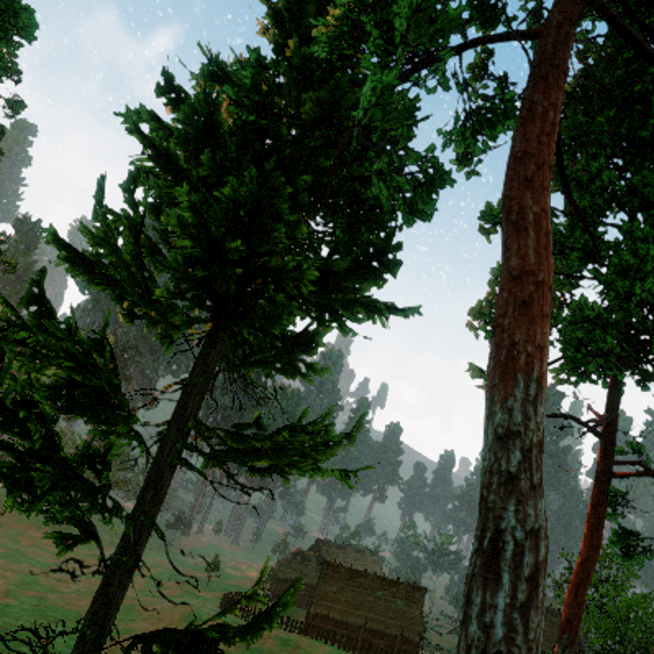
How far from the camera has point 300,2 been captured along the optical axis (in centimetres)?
1747

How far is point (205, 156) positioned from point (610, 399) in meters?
14.3

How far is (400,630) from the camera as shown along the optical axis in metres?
53.9

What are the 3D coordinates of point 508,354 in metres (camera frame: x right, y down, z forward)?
(2.54, 0.40, 6.90)

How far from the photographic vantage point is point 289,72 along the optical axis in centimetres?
1705

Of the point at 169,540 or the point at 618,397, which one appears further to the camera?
the point at 169,540

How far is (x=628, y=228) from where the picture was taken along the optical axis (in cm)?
1482

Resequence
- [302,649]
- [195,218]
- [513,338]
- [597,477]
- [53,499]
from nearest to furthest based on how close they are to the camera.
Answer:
[513,338] < [53,499] < [195,218] < [597,477] < [302,649]

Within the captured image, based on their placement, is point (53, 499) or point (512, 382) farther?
point (53, 499)

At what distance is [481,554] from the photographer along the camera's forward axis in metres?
5.76

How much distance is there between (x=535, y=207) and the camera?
8.07m

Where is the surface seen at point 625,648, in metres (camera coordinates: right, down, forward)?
(22.42, 24.19, 34.96)

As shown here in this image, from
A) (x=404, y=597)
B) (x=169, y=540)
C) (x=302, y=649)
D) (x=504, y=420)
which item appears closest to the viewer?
(x=504, y=420)

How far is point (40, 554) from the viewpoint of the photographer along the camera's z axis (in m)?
58.3

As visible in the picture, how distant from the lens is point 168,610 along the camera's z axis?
147ft

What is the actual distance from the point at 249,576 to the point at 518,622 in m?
77.6

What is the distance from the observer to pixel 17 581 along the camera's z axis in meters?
45.7

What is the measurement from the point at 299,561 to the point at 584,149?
63.1m

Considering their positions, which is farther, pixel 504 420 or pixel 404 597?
pixel 404 597

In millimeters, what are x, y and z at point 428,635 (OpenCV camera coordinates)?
(14387, 42997, 68995)

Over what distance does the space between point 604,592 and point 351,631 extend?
28335mm

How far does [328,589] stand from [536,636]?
5799 cm

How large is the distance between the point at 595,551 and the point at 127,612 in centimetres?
4183
